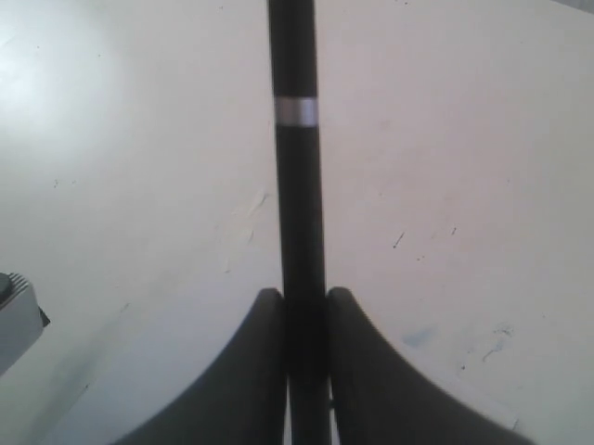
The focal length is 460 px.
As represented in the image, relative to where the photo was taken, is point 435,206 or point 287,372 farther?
point 435,206

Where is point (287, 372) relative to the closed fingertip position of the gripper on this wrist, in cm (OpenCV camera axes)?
(-0.4, 0.6, -1.2)

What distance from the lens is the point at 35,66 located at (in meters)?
0.502

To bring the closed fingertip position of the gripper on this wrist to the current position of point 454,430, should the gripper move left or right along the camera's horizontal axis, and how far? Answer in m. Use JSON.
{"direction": "right", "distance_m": 0.019}

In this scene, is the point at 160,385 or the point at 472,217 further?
the point at 472,217

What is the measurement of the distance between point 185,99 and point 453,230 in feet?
0.890

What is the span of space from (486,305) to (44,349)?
28.7 cm

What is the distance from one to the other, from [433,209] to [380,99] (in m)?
0.121

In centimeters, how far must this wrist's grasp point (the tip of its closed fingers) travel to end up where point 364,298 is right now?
18.3

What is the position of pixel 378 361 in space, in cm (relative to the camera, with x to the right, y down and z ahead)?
(1.5, 2.8, 8.1)

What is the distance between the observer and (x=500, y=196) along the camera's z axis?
327mm

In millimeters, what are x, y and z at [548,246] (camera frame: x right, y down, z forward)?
(164, 28, 300)

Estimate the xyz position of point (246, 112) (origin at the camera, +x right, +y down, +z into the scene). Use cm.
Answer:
(-4.5, -8.1, 41.4)

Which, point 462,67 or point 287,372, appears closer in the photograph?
point 287,372

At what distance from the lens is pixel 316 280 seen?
101 mm

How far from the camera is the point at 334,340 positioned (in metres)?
0.094

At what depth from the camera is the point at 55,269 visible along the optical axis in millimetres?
343

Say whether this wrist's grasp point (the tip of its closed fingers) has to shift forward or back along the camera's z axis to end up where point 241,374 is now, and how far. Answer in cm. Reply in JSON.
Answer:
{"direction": "back", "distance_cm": 4.0}

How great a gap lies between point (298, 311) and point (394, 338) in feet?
0.642

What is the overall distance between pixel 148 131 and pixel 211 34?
14.3cm

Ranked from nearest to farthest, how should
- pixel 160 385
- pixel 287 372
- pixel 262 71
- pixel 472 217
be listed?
pixel 287 372, pixel 160 385, pixel 472 217, pixel 262 71

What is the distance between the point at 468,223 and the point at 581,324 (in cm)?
8.8

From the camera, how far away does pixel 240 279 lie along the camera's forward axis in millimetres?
317

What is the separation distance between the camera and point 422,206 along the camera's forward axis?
33.0 cm

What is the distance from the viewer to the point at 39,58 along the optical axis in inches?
20.05

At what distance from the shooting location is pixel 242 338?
92mm

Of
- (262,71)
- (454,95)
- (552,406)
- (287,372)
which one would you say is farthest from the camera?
(262,71)
